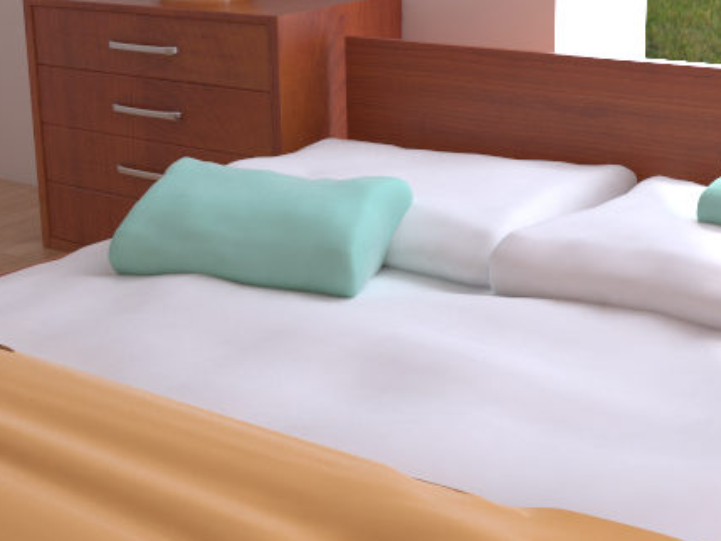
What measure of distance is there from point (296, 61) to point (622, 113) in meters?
0.70

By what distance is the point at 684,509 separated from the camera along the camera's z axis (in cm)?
155

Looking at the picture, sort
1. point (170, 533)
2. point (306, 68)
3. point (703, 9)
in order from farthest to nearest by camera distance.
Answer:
point (703, 9)
point (306, 68)
point (170, 533)

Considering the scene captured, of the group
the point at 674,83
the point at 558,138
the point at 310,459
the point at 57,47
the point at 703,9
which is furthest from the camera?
the point at 703,9

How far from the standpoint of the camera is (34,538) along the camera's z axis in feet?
4.72

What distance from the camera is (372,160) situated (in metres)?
2.75

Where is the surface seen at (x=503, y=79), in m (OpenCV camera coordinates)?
(0.27, -0.37, 2.87)

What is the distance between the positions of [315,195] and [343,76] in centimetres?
88

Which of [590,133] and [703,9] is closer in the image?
[590,133]

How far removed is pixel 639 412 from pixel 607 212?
22.2 inches

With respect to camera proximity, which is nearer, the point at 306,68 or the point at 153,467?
the point at 153,467

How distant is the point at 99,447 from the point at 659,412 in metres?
0.67

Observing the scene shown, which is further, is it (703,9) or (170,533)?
(703,9)

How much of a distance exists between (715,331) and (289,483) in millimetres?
772

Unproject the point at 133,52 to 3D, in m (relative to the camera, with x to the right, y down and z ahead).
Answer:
(-0.50, -0.48, 3.28)

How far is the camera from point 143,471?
1585 mm

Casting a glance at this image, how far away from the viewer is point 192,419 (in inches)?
67.3

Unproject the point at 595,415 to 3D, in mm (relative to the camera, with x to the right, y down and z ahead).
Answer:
(281, 174, 1820)

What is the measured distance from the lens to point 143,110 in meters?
3.27

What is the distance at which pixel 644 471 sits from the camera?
64.0 inches

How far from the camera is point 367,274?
229 centimetres

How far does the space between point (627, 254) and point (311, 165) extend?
2.42 feet

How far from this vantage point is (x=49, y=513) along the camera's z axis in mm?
1485
